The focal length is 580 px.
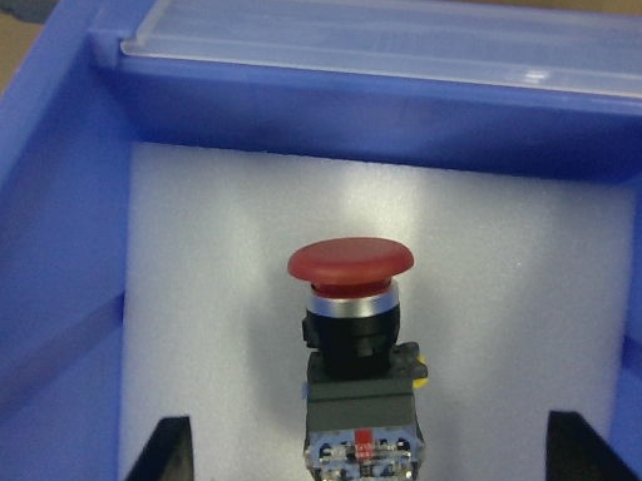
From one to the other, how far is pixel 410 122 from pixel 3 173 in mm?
108

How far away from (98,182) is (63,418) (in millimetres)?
68

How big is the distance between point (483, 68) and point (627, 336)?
111mm

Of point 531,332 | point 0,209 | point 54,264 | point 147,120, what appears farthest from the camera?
point 531,332

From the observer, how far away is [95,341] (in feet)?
0.60

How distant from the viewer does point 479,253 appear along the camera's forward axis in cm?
20.4

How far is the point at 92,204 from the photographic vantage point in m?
0.17

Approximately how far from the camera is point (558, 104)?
158 mm

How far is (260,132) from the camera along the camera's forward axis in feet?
0.61

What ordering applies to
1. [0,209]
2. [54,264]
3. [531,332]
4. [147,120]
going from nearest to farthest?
[0,209], [54,264], [147,120], [531,332]

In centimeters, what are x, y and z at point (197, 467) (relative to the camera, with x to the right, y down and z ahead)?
(-4.5, 8.3, 21.7)

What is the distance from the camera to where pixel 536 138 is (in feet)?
0.58

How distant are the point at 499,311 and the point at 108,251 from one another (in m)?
0.13

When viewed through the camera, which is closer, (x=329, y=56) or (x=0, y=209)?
(x=0, y=209)

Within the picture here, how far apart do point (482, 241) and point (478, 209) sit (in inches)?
0.44

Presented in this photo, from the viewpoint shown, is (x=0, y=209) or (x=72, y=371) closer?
(x=0, y=209)

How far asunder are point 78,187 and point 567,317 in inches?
6.50

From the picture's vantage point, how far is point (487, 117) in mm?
167

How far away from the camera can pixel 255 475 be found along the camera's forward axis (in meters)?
0.22

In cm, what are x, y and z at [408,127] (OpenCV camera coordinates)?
(2.7, -3.5, 17.6)

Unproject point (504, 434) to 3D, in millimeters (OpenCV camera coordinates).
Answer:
(66, 70, 213)

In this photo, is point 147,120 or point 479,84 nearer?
point 479,84

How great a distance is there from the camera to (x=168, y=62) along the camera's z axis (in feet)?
0.51
